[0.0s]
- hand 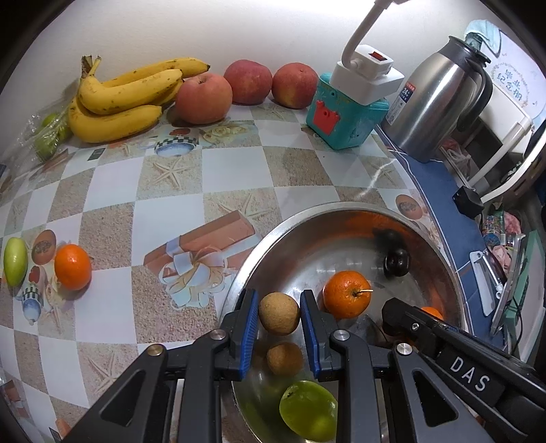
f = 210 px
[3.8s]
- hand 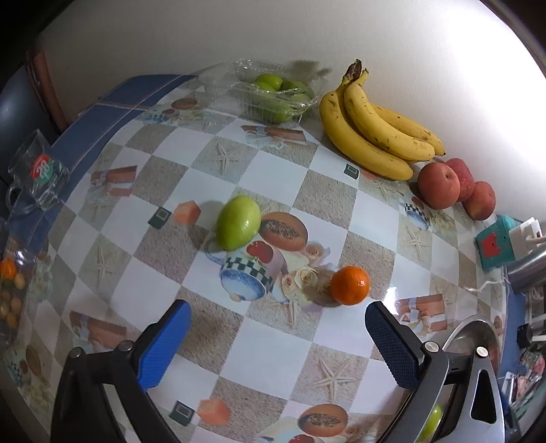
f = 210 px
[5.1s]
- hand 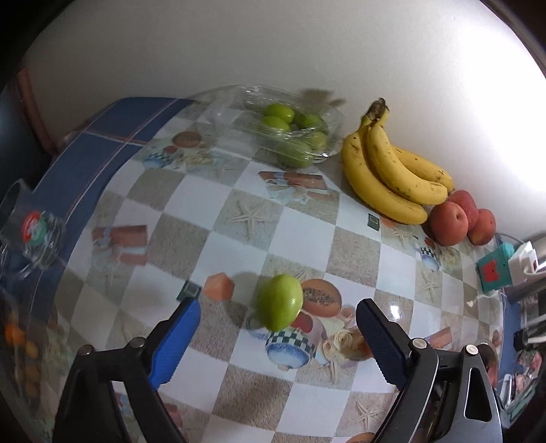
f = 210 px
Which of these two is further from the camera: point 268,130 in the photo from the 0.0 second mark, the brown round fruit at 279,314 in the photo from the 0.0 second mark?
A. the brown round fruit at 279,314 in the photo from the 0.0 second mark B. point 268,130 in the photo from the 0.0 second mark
B
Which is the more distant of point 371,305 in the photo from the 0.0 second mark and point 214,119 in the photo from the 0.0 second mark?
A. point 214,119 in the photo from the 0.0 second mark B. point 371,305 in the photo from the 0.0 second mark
A
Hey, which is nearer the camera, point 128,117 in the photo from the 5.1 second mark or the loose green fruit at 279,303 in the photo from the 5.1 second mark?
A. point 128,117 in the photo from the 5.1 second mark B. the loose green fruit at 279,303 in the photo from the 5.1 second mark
B
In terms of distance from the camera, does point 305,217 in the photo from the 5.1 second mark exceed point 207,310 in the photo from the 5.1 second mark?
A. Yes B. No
A
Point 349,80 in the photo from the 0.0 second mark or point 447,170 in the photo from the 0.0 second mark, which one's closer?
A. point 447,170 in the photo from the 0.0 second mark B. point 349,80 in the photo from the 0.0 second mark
B
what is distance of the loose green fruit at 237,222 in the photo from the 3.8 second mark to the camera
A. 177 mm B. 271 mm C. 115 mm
A
